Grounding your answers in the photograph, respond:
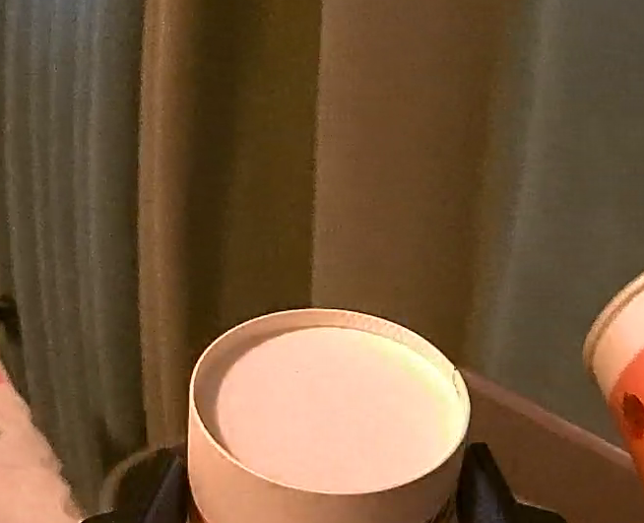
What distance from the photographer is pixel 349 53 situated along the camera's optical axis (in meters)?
0.345

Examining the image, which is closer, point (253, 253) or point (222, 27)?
point (222, 27)

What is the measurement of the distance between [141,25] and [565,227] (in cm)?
36.7

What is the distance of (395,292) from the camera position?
37.6 cm

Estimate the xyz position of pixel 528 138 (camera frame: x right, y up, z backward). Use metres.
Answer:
(0.114, 0.070, -0.317)

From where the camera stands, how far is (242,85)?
395 mm

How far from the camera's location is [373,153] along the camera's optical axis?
1.167 ft

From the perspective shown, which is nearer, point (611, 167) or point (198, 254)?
point (611, 167)

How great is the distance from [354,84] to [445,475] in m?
0.288

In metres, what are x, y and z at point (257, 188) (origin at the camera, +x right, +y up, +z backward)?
(-0.045, 0.052, -0.422)

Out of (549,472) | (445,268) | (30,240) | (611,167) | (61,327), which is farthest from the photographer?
(30,240)

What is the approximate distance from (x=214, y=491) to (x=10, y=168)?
1.009m

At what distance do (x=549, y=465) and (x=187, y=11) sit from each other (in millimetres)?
358

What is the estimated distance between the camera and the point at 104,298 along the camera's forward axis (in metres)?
0.543

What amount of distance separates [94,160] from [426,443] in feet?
1.573

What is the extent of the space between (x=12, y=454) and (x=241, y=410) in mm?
263

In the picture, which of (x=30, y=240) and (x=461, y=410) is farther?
(x=30, y=240)

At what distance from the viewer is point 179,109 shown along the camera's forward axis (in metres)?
0.387

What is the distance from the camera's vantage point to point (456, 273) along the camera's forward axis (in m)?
0.365

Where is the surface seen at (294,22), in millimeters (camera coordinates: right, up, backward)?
(-18, 165, -391)

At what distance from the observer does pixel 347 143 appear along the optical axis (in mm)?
362

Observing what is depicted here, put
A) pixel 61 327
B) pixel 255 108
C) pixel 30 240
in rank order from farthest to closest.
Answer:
1. pixel 30 240
2. pixel 61 327
3. pixel 255 108

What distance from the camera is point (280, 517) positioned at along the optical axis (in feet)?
0.299
